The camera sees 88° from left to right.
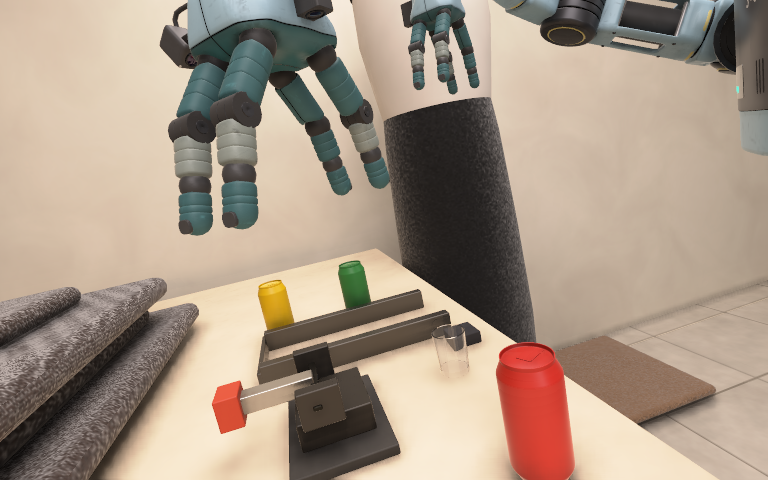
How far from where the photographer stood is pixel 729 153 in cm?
215.7

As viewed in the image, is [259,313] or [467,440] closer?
[467,440]

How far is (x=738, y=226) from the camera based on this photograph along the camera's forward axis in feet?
7.347

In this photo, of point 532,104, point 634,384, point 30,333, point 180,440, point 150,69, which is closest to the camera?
point 180,440

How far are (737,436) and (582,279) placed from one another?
860 millimetres

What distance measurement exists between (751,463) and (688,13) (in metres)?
1.350

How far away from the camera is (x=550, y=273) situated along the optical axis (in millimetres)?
1983

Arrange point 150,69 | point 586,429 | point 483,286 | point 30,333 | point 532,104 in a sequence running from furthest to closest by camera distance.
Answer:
point 532,104, point 150,69, point 483,286, point 30,333, point 586,429

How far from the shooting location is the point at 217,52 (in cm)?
21.9

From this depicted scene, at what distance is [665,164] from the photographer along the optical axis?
6.775ft

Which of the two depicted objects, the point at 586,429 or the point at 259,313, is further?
the point at 259,313

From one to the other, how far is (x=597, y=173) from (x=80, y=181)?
2.229 meters

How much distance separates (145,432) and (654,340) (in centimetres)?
219.0

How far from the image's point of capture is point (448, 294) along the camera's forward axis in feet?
3.749

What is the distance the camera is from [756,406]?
4.677 ft

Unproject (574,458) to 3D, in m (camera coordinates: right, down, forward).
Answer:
(0.173, 0.198, 0.361)

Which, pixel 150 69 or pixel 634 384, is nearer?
pixel 150 69

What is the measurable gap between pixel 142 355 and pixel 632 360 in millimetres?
1869

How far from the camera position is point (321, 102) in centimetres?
161.8

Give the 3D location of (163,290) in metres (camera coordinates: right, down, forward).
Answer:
(-0.501, 0.115, 0.906)

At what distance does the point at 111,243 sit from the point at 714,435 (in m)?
2.239

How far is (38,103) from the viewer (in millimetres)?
1392

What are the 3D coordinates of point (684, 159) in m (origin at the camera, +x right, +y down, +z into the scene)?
(1.577, -0.422, 2.090)
